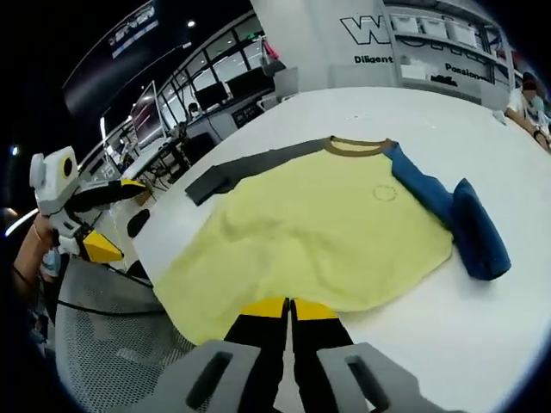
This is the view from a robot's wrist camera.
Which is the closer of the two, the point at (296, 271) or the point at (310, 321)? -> point at (310, 321)
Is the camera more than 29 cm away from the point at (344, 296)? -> no
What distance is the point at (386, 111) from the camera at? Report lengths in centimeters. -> 42.1
